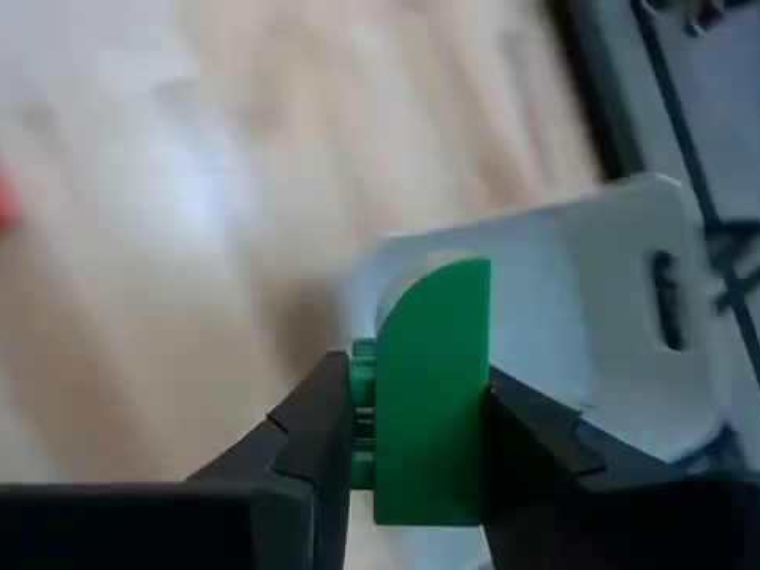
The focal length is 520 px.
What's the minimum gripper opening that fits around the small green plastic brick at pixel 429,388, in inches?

Approximately 0.9 inches.

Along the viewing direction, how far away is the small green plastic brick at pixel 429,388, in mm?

86 millimeters.

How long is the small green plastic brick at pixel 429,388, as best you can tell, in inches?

Probably 1.7 inches.

